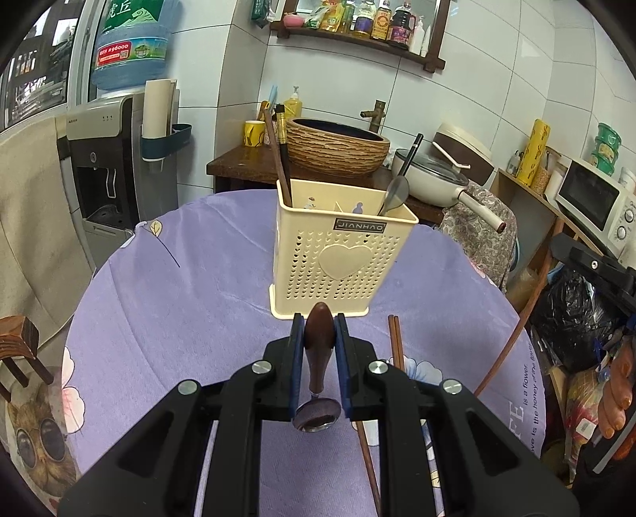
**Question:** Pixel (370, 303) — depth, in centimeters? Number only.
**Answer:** 35

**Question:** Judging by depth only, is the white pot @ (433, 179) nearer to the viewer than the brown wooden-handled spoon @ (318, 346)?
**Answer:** No

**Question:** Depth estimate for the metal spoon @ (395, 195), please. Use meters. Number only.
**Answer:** 0.27

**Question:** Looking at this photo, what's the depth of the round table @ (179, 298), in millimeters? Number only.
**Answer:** 279

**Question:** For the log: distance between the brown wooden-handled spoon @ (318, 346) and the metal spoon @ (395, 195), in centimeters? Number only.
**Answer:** 21

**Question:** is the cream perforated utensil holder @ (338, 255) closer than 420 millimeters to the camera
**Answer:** Yes

